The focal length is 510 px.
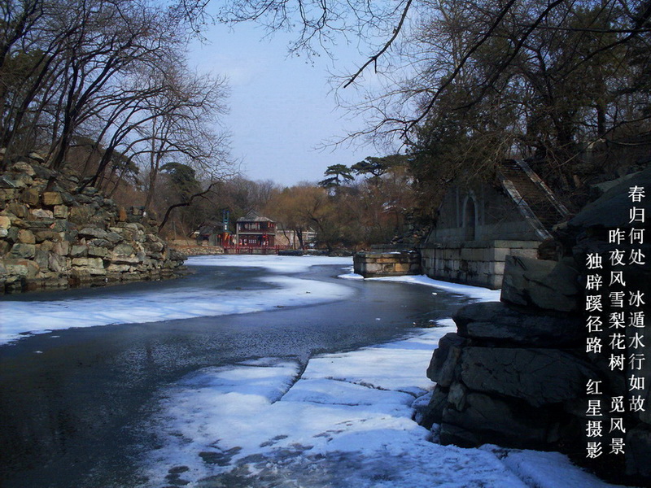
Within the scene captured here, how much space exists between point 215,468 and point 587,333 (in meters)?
2.52

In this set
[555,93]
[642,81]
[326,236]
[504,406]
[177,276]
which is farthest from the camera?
[326,236]

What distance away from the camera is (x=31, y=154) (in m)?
17.2

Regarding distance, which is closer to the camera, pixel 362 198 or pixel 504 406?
pixel 504 406

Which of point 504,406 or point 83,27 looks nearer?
point 504,406

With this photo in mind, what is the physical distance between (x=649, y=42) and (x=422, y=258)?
12554 millimetres

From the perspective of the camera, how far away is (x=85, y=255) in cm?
1622

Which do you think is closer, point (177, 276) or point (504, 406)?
point (504, 406)

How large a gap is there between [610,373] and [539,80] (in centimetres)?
1089

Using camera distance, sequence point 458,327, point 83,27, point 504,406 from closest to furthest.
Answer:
point 504,406 < point 458,327 < point 83,27

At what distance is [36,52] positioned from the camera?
1923 cm

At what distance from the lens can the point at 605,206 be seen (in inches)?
130

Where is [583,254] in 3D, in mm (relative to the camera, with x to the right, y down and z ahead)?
(1677, 71, 3309)

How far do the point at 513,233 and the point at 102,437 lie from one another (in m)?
14.0

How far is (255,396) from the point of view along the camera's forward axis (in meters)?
4.58

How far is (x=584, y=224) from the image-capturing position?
10.8 ft

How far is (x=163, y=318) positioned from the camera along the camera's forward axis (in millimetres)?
9508

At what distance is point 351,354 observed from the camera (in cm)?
634

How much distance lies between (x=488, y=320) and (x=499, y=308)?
0.43 feet

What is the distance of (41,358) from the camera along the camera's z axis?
6094 millimetres

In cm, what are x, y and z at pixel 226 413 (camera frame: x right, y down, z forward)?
(-80, 138, 413)

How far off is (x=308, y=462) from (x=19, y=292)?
12852 millimetres

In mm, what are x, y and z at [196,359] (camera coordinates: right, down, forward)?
(-1554, 1397, 6141)
